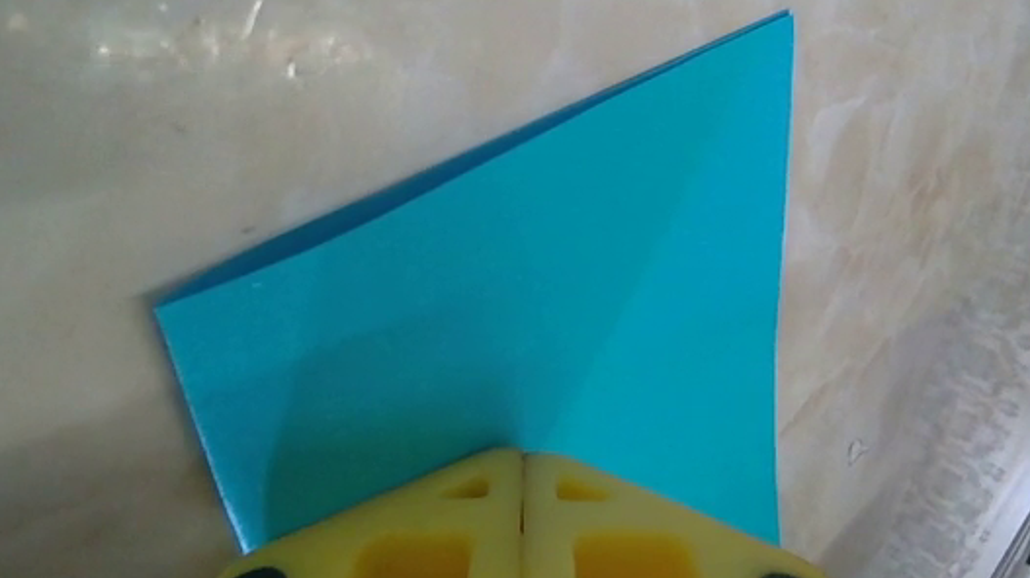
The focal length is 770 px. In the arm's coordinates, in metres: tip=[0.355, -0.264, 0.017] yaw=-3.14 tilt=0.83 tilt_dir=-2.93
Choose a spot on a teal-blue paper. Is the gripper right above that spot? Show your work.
Teal-blue paper: at (563, 291)
Spot straight below the gripper: (509, 484)
Error right in the image ~ 0.008 m
Error up in the image ~ 0.024 m
Image right, in the arm's axes = (cos(yaw), sin(yaw)) = (cos(-3.14), sin(-3.14)) = (-1.000, -0.002)
Image up, in the arm's axes = (-sin(yaw), cos(yaw)) = (0.002, -1.000)
Move = error right * image right + error up * image up = 0.008 * (-1.000, -0.002) + 0.024 * (0.002, -1.000) = (-0.008, -0.024) m
Target = tip + move = (0.355, -0.264) + (-0.008, -0.024) = (0.347, -0.288) m
Length of the move = sqrt((-0.008)**2 + (-0.024)**2) = 0.025 m
Lined up (within 0.02 m)? 0.025 >= 0.02, so no
